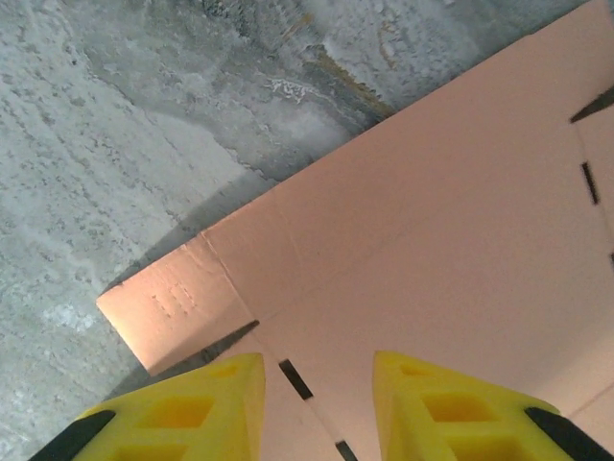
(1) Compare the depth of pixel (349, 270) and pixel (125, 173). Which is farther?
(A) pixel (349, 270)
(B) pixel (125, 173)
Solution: (A) pixel (349, 270)
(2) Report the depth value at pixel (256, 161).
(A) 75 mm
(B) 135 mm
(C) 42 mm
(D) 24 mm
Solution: (B) 135 mm
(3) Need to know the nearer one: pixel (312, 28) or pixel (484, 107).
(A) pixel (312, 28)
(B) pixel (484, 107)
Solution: (A) pixel (312, 28)
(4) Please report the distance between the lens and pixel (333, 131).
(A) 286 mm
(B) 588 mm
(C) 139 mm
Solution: (C) 139 mm
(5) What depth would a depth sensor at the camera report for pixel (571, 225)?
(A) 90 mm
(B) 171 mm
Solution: (B) 171 mm
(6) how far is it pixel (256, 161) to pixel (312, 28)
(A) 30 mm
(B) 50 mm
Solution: (B) 50 mm
